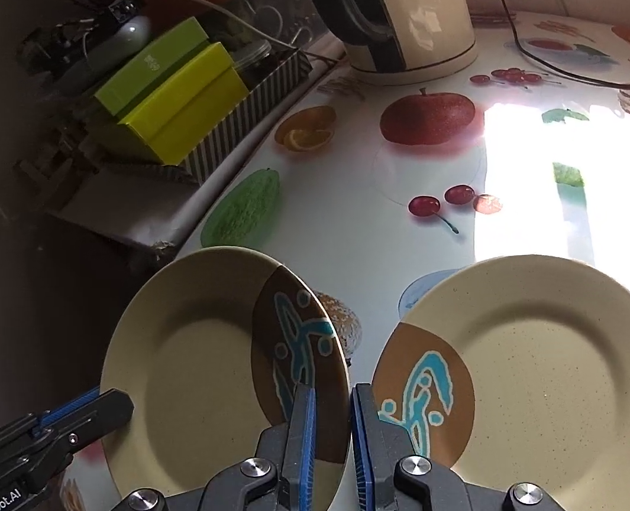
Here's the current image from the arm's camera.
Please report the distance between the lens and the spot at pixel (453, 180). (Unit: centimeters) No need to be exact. About 23 cm.
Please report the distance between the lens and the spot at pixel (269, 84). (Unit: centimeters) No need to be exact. About 40 cm.
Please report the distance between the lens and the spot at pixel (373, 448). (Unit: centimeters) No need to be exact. About 8 cm.
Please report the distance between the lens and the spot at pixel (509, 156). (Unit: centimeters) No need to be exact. About 23 cm.
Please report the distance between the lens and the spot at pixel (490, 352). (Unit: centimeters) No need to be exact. About 15 cm.
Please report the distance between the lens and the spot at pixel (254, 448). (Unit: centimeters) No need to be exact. About 13 cm.
